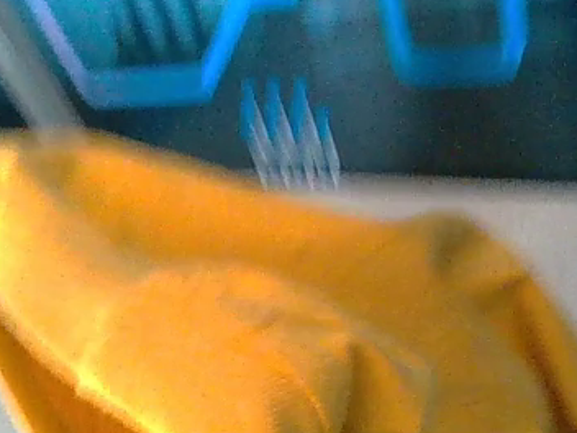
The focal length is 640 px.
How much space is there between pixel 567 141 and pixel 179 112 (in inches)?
19.22

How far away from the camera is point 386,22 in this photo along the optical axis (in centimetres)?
65.2

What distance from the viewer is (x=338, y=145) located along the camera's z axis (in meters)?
0.790

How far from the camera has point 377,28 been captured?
661 millimetres

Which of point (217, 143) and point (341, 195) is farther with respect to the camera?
point (217, 143)

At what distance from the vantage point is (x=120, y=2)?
2.568 feet

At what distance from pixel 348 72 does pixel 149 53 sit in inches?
10.47

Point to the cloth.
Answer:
(241, 338)

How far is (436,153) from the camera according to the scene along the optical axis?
736mm

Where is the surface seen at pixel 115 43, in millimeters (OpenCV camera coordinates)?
(-219, -219, 832)

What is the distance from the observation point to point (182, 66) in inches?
31.94

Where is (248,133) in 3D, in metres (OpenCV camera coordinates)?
(-0.051, -0.106, 0.841)

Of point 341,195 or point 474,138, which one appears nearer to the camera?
point 474,138

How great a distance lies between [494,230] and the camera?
665 millimetres

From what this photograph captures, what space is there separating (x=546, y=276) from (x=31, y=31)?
0.722 m

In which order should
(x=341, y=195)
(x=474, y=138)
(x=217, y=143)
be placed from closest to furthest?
(x=474, y=138)
(x=341, y=195)
(x=217, y=143)

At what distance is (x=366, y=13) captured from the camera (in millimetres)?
655

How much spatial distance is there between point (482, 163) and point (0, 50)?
0.647m
